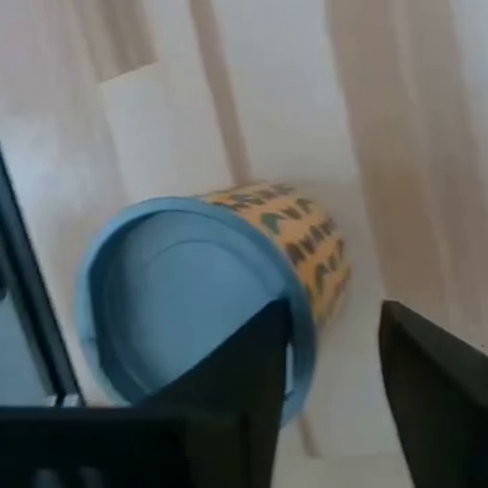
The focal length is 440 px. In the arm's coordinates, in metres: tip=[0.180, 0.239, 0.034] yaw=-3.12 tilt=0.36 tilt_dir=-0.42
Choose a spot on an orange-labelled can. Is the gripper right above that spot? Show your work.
Orange-labelled can: pixel (208, 283)
Going straight down, the gripper lands at: (336, 321)
Error right in the image ≈ -0.027 m
Error up in the image ≈ 0.011 m
Image right, in the arm's axes = (cos(yaw), sin(yaw)) = (cos(-3.12), sin(-3.12)) = (-1.000, -0.022)
Image up, in the arm's axes = (-sin(yaw), cos(yaw)) = (0.022, -1.000)
Move = error right · image right + error up · image up = -0.027 · (-1.000, -0.022) + 0.011 · (0.022, -1.000) = (0.027, -0.010) m
Target = tip + move = (0.180, 0.239) + (0.027, -0.010) = (0.207, 0.229) m
Length of the move = √(0.027² + (-0.010)²) = 0.029 m
Lined up (within 0.02 m)? 0.029 ≥ 0.02, so no
